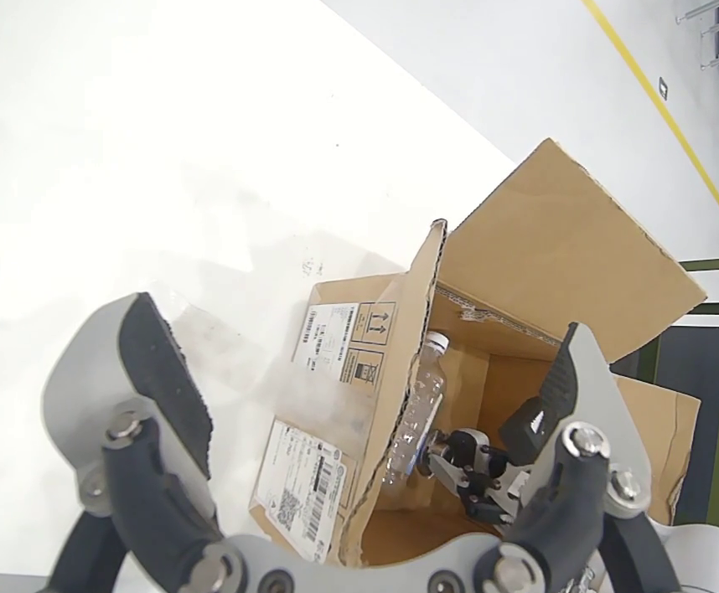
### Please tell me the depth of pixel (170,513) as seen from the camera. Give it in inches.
2.6 in

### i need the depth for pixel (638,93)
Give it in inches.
90.7 in

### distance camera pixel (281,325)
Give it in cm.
40.5 cm

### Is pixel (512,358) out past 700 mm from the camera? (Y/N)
N

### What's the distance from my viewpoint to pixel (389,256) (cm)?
48.0 cm

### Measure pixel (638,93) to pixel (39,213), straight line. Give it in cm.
299.6 cm

